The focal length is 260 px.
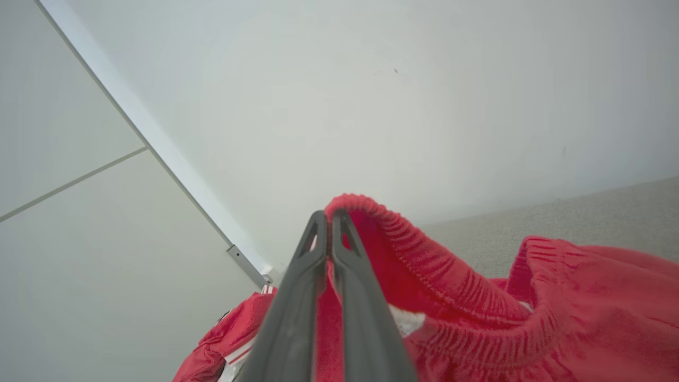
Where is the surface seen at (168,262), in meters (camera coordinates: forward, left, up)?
(0.983, 0.667, -0.199)

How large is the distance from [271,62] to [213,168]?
0.538 m

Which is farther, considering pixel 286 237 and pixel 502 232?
pixel 286 237

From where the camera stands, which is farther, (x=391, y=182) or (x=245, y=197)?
(x=245, y=197)

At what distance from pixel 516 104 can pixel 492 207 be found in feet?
0.665

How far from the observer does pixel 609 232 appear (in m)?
0.233

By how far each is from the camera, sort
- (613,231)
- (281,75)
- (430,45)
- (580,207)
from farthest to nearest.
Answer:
(281,75), (430,45), (580,207), (613,231)

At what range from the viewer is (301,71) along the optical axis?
59.0 cm

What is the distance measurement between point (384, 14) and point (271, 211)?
2.299 feet

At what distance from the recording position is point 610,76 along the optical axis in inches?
13.58

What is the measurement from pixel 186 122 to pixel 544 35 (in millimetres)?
1014

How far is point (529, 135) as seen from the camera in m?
0.436

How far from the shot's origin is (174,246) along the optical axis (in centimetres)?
101.1

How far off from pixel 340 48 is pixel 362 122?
0.496 feet

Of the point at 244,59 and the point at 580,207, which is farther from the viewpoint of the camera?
the point at 244,59

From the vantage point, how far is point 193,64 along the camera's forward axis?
2.439 feet

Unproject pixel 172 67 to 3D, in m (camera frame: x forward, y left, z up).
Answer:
(0.793, 0.530, 0.448)

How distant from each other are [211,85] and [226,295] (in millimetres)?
821

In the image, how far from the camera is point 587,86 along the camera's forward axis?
1.196 ft

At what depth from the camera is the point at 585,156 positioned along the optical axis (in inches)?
16.09

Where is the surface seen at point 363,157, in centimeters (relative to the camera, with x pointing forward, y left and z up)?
(63.1, -5.2, 13.0)

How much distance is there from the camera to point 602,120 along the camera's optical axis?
374mm

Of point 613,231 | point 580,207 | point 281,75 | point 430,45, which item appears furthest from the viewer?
point 281,75
